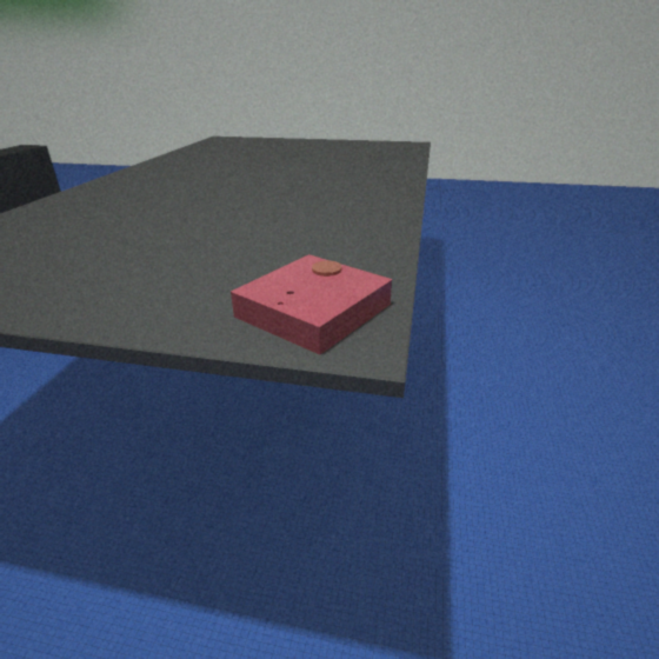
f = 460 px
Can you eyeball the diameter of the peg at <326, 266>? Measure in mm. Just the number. 51
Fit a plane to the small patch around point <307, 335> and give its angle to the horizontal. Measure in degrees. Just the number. 90
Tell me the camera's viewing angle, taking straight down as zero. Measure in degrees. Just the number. 59
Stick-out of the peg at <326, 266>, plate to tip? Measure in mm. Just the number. 7
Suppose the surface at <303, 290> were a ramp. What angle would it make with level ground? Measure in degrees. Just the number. 0
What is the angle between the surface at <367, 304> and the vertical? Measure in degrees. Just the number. 1
